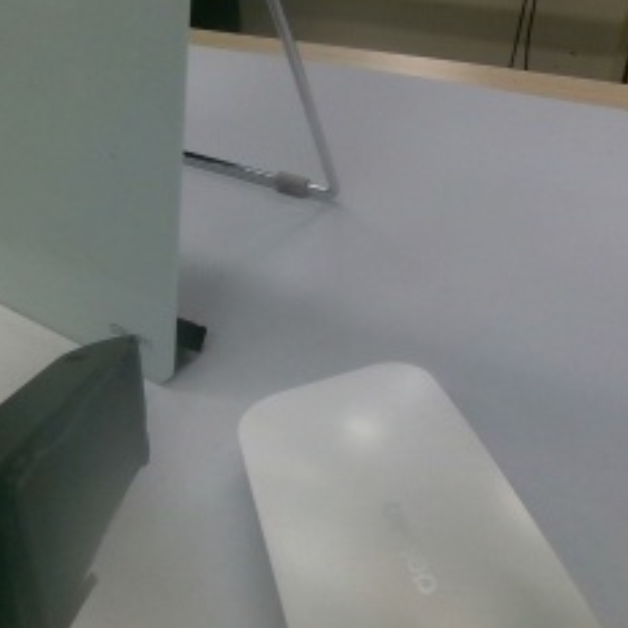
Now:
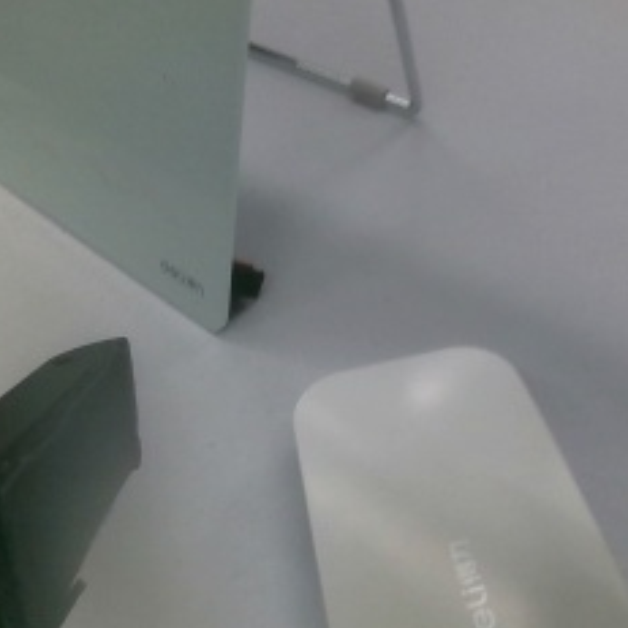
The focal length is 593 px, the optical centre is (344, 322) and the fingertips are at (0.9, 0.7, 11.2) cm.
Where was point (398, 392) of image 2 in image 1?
[332, 405]
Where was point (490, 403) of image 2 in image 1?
[417, 406]
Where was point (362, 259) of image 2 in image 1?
[296, 314]
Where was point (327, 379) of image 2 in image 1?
[266, 400]
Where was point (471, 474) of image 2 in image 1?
[405, 465]
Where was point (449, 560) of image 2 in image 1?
[388, 537]
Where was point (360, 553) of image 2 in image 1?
[305, 533]
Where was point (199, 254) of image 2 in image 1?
[145, 309]
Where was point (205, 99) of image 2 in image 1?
[147, 167]
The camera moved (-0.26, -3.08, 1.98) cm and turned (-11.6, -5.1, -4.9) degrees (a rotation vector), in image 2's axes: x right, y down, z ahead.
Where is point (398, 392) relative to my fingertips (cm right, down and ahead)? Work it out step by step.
Same point in image 1: (332, 405)
Lens distortion: small
Without the rotation = (332, 405) rotated by (11.6, 5.1, 4.9) degrees = (383, 285)
Disparity in y = 285 − 392 = -107 px
Pixels from centre = 285 − 322 = -37 px
Depth = (focal length × move down − pixels from centre × move ahead) ÷ disparity = (593 × (-3.08) − (-37) × 1.98) ÷ (-107) = (-1826.44 − (-73.26)) ÷ (-107) = -1753.18 ÷ (-107) = 16.4 cm
Right of the camera = (x − centre x) × depth ÷ focal length = (398 − 344) × 16.4 ÷ 593 = 1.5 cm
Down from the camera = (y − centre y) × depth ÷ focal length = (392 − 322) × 16.4 ÷ 593 = 1.9 cm
From the fingertips = (right, down, depth) − fingertips = (1.5, 1.9, 16.4) − (0.9, 0.7, 11.2) = (0.6, 1.2, 5.2) cm
Between the fingers? no
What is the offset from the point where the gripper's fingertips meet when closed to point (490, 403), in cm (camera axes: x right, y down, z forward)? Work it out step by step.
Same point in image 1: (417, 406)
Lens distortion: small
Without the rotation = (417, 406) rotated by (11.6, 5.1, 4.9) degrees = (468, 294)
Disparity in y = 294 − 403 = -109 px
Pixels from centre = 294 − 322 = -28 px
Depth = (focal length × move down − pixels from centre × move ahead) ÷ disparity = (593 × (-3.08) − (-28) × 1.98) ÷ (-109) = (-1826.44 − (-55.44)) ÷ (-109) = -1771 ÷ (-109) = 16.2 cm
Right of the camera = (x − centre x) × depth ÷ focal length = (490 − 344) × 16.2 ÷ 593 = 4.0 cm
Down from the camera = (y − centre y) × depth ÷ focal length = (403 − 322) × 16.2 ÷ 593 = 2.2 cm
From the fingertips = (right, down, depth) − fingertips = (4.0, 2.2, 16.2) − (0.9, 0.7, 11.2) = (3.1, 1.5, 5.0) cm
Between the fingers? no
